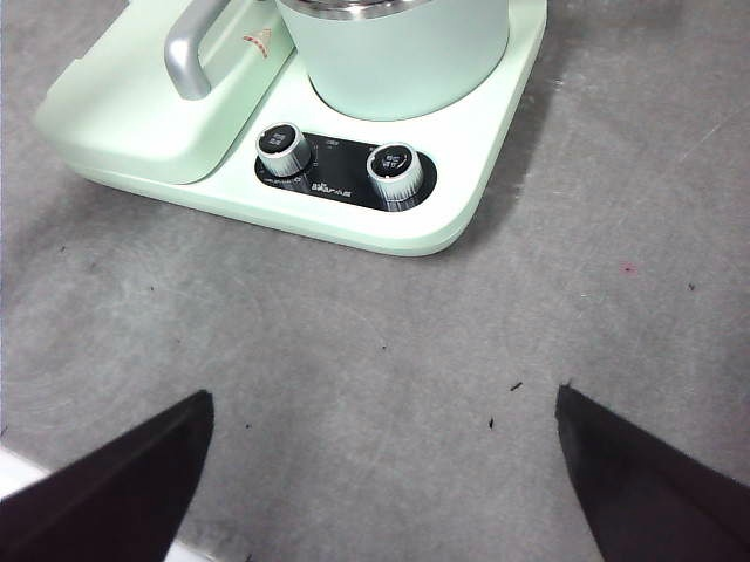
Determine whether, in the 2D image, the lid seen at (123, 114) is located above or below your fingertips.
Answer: above
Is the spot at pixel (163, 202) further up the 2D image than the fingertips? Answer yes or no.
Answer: yes
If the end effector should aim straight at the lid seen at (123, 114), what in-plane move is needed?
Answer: left: 19.1 cm / up: 4.4 cm
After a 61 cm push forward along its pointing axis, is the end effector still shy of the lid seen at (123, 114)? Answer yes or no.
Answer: no
